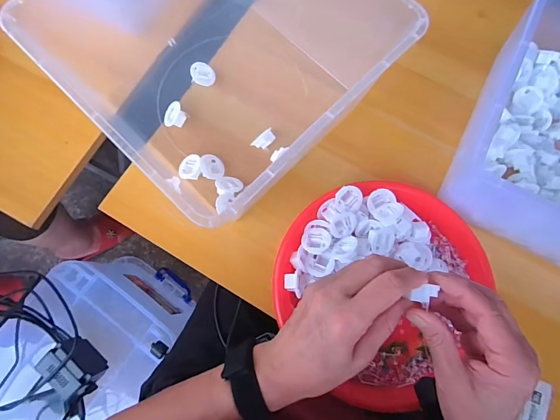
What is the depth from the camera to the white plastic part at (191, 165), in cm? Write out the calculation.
Opposite edges: (192, 154), (192, 180)
Real span across the view: about 3.2 cm
Span in the image = 180 - 154 = 26 px
Focal length: about 350 px
Distance = focal length * real span / span in the image = 350 * 3.2 / 26 = 43.1 cm
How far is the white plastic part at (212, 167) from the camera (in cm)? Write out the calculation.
Opposite edges: (212, 154), (212, 179)
Real span across the view: about 3.0 cm
Span in the image = 179 - 154 = 25 px
Distance = focal length * real span / span in the image = 350 * 3.0 / 25 = 42.0 cm
